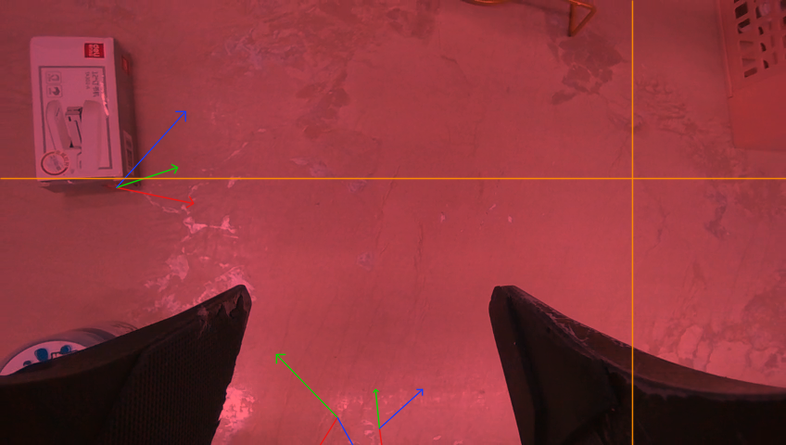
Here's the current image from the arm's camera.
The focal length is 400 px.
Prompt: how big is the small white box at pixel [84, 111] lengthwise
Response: ~11.0cm

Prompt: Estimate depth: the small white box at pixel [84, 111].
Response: ~28.7cm

